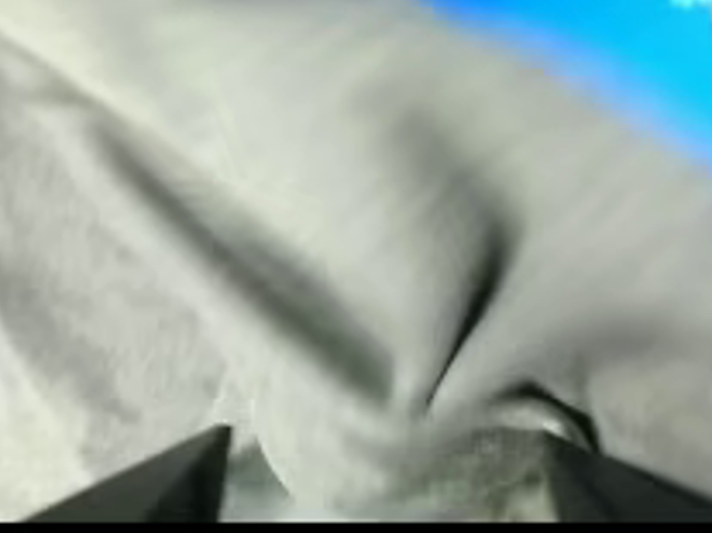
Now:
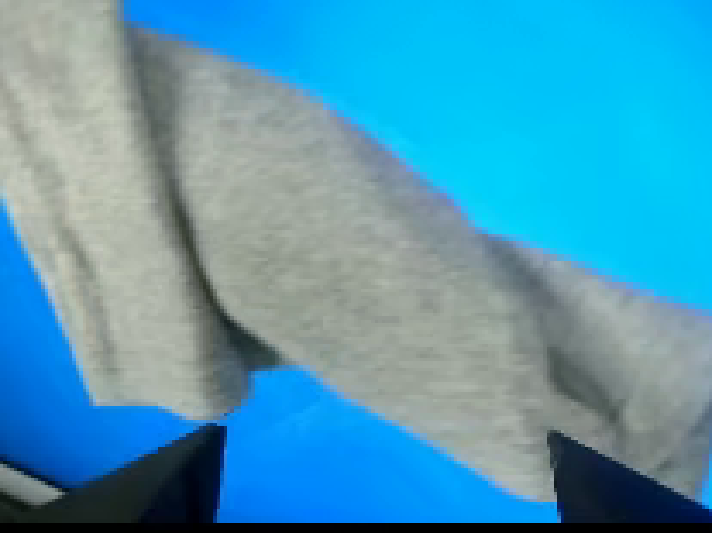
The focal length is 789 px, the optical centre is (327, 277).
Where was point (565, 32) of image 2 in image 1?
out of view
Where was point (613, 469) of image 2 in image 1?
on the gripper
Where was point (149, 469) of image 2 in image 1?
on the gripper
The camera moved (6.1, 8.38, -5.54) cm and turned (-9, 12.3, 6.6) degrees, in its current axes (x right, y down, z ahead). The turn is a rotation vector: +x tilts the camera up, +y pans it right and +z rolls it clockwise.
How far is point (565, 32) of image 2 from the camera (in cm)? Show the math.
In image 1: out of view, so can't triangulate
Estimated depth ≈ 25.8 cm
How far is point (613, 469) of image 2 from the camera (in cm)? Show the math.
In image 1: it moves with the camera, so can't triangulate
Estimated depth ≈ 13.8 cm
